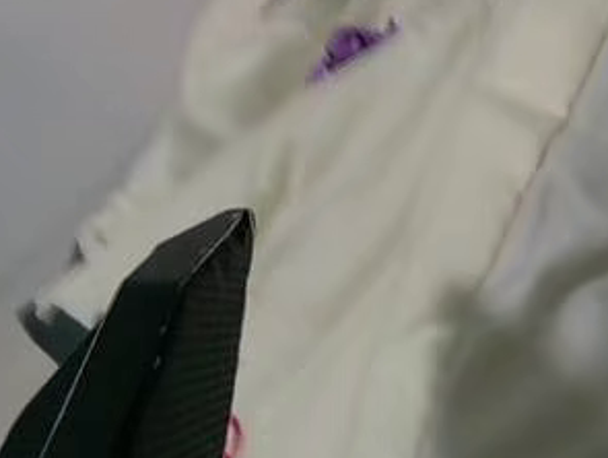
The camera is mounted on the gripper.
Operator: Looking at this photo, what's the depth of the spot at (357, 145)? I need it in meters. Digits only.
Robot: 0.357
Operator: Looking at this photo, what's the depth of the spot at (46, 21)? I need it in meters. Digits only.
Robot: 0.967
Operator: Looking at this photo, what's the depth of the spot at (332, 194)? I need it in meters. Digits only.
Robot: 0.364
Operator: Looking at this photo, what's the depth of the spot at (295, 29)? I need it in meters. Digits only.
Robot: 0.653
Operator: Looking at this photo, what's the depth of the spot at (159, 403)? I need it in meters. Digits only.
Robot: 0.083
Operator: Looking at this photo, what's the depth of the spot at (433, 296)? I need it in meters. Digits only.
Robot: 0.152
